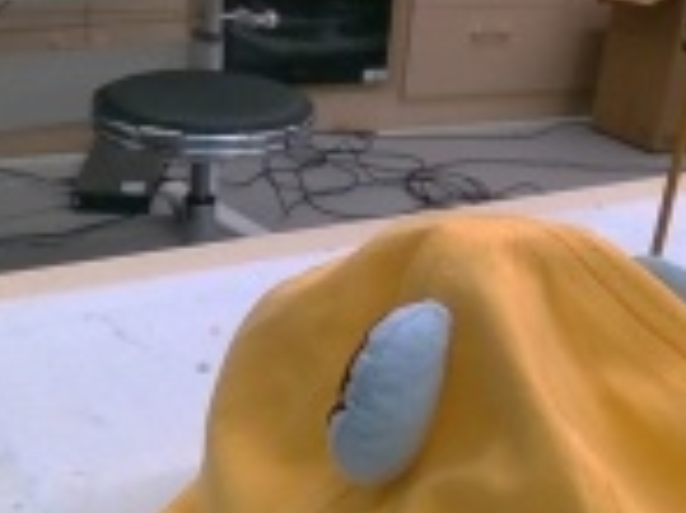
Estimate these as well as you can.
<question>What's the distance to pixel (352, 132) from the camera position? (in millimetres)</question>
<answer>3089 mm</answer>
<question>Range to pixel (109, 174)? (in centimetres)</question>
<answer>240.8 cm</answer>
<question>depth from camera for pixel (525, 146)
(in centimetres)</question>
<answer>311.4 cm</answer>
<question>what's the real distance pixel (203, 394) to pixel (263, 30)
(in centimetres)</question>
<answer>257.9 cm</answer>
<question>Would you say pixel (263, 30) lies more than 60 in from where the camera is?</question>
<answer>yes</answer>
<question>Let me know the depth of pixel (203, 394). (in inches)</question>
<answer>15.9 in</answer>
